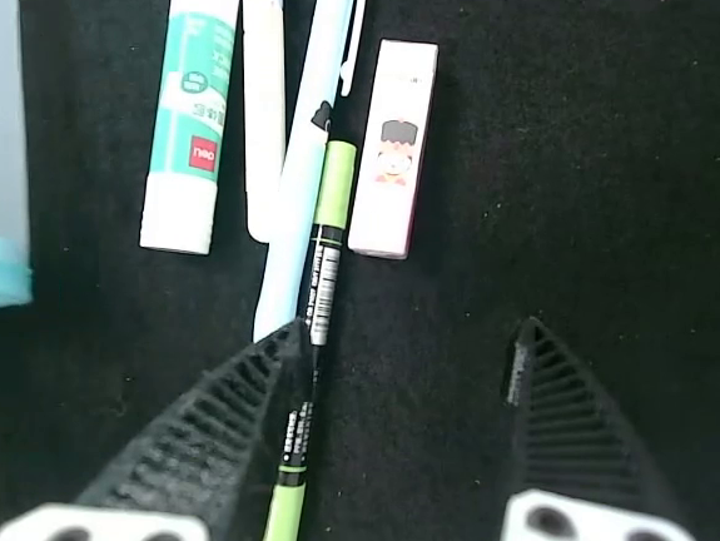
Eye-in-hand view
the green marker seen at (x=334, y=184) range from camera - 16.5 centimeters
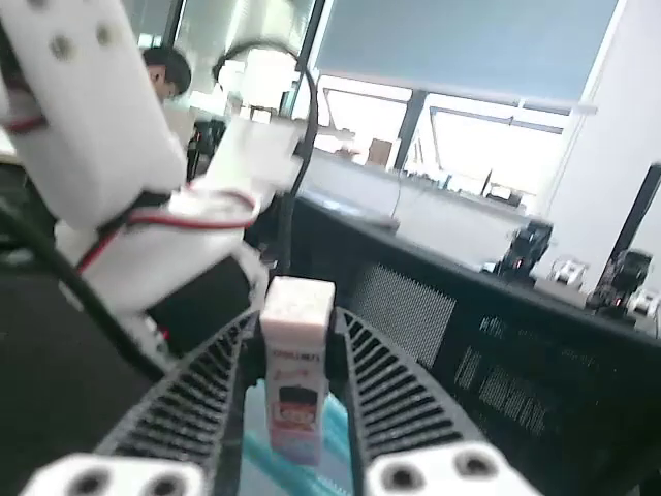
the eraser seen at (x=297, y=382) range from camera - 12.8 centimeters
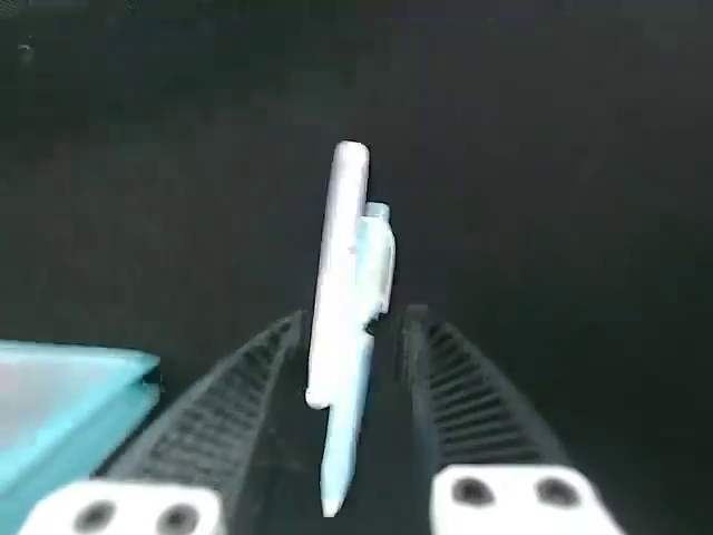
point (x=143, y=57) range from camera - 33.5 centimeters
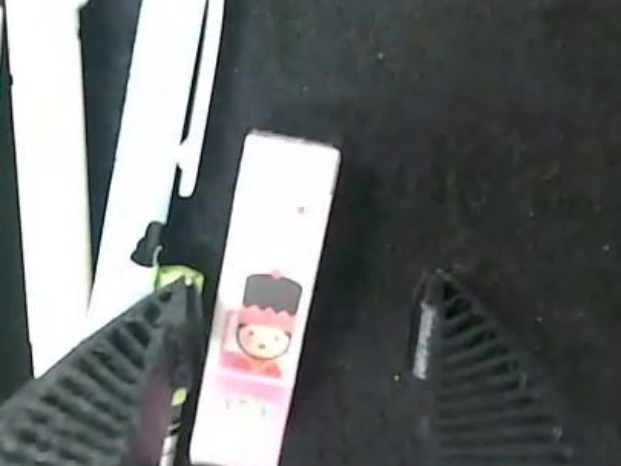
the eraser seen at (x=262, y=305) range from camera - 12.0 centimeters
